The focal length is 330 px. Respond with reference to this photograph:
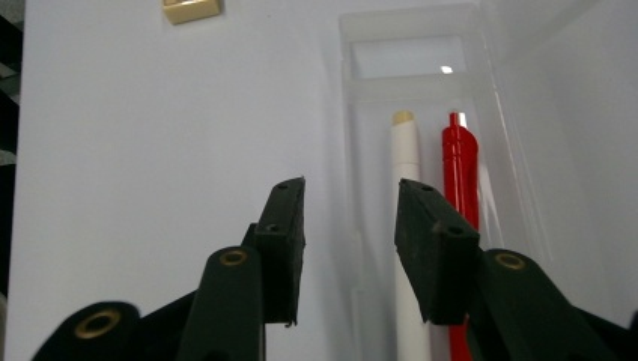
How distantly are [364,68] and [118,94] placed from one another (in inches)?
5.76

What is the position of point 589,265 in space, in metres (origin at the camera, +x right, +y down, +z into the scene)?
(0.116, 0.037, 0.140)

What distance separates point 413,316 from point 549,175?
0.312ft

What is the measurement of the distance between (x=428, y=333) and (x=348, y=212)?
0.061 metres

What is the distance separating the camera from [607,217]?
0.478ft

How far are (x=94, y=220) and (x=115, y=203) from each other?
0.043ft

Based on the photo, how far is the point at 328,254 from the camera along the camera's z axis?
0.152m

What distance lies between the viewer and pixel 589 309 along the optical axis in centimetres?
13.4

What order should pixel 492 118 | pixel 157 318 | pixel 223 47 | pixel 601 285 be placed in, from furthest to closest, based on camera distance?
pixel 223 47
pixel 492 118
pixel 601 285
pixel 157 318

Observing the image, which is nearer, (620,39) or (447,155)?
(447,155)

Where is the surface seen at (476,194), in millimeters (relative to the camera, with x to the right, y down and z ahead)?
(70, 6, 145)

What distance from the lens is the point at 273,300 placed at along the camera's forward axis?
0.075 m

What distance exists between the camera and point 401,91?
17.7 cm

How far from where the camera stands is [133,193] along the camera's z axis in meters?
0.171

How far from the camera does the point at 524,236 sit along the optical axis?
0.146 metres

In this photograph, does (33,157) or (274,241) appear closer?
(274,241)

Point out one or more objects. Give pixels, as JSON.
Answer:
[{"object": "clear plastic pencil case", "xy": [422, 151]}]

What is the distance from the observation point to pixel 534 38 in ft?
0.591
